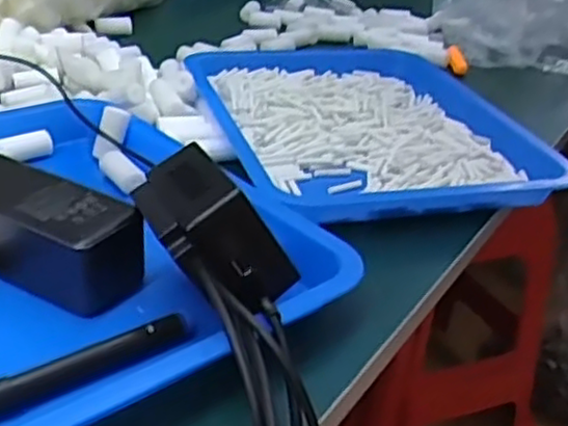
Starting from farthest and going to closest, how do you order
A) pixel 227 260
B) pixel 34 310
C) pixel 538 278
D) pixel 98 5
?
pixel 538 278 > pixel 98 5 > pixel 34 310 > pixel 227 260

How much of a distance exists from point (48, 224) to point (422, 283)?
0.235m

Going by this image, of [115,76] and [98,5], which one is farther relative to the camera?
[98,5]

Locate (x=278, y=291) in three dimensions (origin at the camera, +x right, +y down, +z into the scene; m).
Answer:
(-0.003, 0.042, 0.407)

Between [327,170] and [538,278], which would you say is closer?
[327,170]

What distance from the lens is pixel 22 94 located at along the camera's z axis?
66.5cm

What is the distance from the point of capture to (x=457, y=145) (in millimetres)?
636

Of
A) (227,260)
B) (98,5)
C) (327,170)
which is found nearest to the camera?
(227,260)

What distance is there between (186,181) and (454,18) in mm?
687

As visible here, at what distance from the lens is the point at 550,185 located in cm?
55.9

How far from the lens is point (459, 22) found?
0.974 m

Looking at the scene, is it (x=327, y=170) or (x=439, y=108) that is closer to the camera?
(x=327, y=170)

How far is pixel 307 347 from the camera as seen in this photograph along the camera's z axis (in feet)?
1.618

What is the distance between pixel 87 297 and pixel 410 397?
936mm

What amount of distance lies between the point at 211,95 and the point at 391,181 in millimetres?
187

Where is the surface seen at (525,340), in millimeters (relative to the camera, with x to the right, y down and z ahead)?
(445, 234, 1375)

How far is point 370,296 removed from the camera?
1.649 ft

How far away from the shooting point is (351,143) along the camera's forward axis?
2.090 feet

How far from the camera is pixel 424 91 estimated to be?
756 mm

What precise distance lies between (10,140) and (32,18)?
0.784ft

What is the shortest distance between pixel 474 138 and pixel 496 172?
0.069 metres

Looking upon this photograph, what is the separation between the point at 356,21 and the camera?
37.86 inches

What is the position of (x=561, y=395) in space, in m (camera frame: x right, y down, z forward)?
(0.519, 0.341, 1.401)
